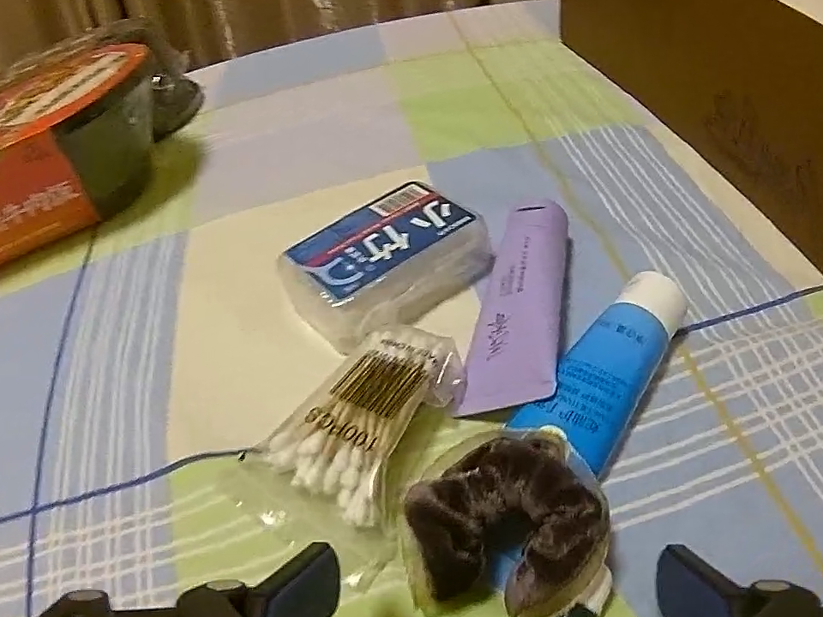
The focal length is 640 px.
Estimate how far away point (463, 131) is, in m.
0.382
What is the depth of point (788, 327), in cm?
26.6
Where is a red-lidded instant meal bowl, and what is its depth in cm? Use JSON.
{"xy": [25, 152], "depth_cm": 26.5}
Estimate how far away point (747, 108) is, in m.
0.298
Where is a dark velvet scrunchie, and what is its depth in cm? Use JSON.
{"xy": [505, 530], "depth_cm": 17.8}
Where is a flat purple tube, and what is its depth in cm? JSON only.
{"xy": [518, 315], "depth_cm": 24.9}
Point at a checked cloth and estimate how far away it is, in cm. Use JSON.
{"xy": [813, 401], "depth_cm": 24.1}
